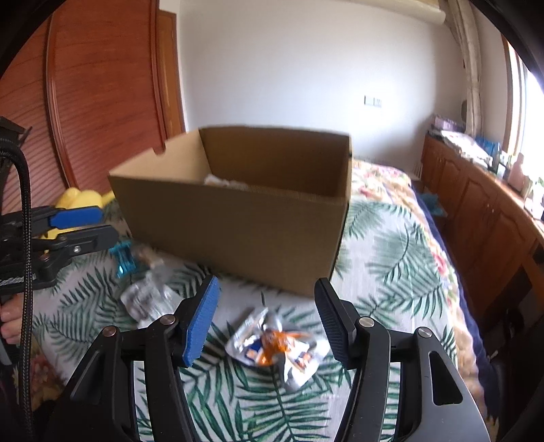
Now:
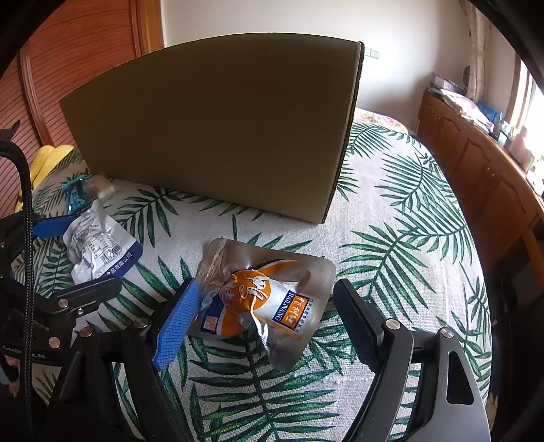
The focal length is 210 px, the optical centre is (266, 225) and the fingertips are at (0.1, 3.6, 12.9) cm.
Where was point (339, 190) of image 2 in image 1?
[336, 270]
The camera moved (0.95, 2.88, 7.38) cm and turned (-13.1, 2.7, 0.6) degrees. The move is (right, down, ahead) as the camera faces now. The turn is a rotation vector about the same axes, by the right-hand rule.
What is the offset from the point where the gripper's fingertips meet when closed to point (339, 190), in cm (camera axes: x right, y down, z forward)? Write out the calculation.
Match in image 1: (336, 270)
Lens distortion: too large to triangulate
Depth: about 17.4 cm
Right of the camera: about 6.4 cm
Down from the camera: about -3.0 cm
Offset = (right, down, depth) - fingertips = (6.4, -3.0, 17.4) - (0.1, 3.6, 12.9) = (6.3, -6.6, 4.5) cm
Between the fingers? no
